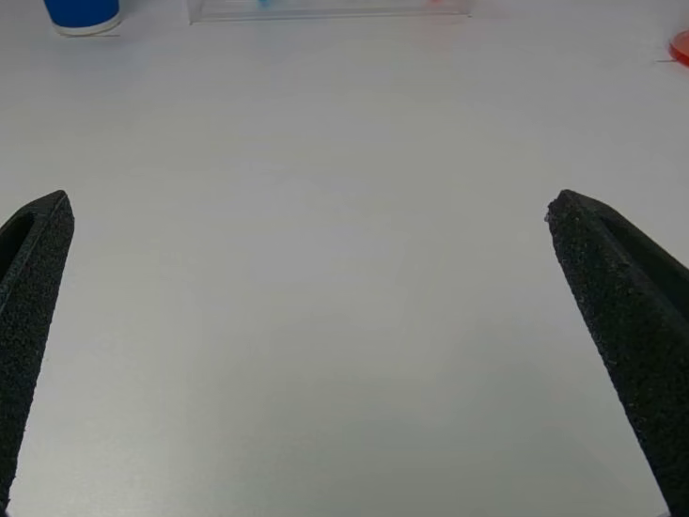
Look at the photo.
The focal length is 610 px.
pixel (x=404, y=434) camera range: 23 centimetres
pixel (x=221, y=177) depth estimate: 34 centimetres
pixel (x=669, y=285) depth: 10 centimetres
